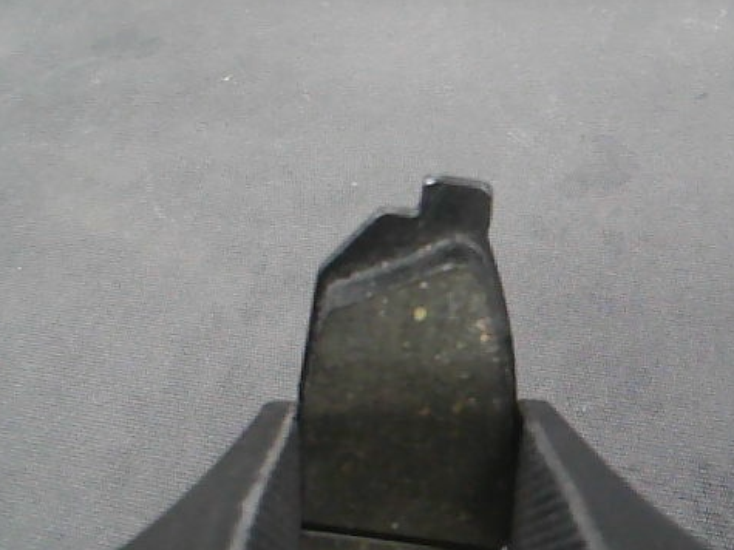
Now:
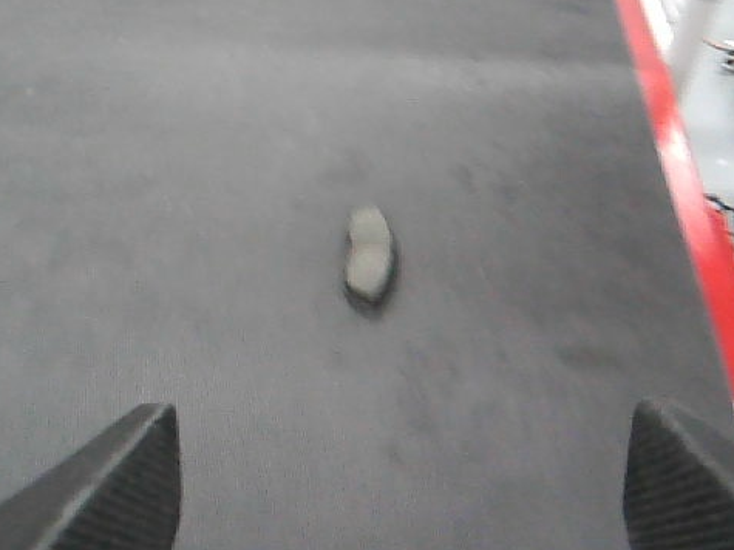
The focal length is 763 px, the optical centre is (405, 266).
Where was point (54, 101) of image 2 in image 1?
[252, 90]
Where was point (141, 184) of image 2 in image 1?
[344, 199]
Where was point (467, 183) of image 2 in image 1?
out of view
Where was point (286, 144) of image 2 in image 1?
[519, 134]
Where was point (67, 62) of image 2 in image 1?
[265, 38]
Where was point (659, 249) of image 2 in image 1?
out of view
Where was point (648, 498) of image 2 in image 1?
on the gripper
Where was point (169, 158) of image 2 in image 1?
[376, 161]
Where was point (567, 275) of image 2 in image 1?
out of view
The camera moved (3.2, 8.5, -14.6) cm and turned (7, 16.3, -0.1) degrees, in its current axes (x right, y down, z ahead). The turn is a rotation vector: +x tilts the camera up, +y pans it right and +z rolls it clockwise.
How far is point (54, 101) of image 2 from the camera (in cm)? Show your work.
In image 1: (252, 90)
Lens distortion: small
Corrected for the turn = (252, 90) rotated by (-7, -16.3, 0.1) degrees = (12, 173)
Parallax in y = 173 − 101 = 72 px
Pixels from centre = 173 − 266 = -93 px
Depth = (focal length × move down − pixels from centre × move ahead) ÷ parallax = (763 × 8.5 − (-93) × (-14.6)) ÷ 72 = (6485.5 − 1357.8) ÷ 72 = 5127.7 ÷ 72 = 71.2 cm
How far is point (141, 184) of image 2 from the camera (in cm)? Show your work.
In image 1: (344, 199)
Lens distortion: small
Corrected for the turn = (344, 199) rotated by (-7, -16.3, 0.1) degrees = (114, 291)
Parallax in y = 291 − 184 = 107 px
Pixels from centre = 291 − 266 = 25 px
Depth = (focal length × move down − pixels from centre × move ahead) ÷ parallax = (763 × 8.5 − 25 × (-14.6)) ÷ 107 = (6485.5 − (-365)) ÷ 107 = 6850.5 ÷ 107 = 64.0 cm
